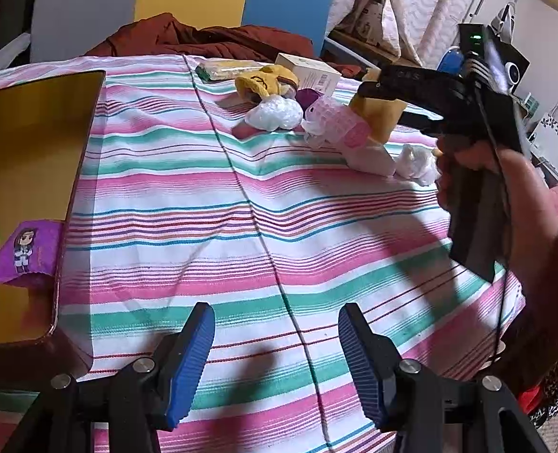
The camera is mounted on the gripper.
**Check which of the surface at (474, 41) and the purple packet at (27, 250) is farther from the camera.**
the surface at (474, 41)

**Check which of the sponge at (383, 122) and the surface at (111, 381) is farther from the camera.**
the sponge at (383, 122)

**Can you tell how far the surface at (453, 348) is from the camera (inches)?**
7.0 in

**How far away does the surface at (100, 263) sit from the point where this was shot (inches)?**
5.9 in

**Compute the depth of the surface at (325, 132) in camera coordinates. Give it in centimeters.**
28.9 cm

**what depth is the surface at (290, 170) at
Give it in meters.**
0.262 m

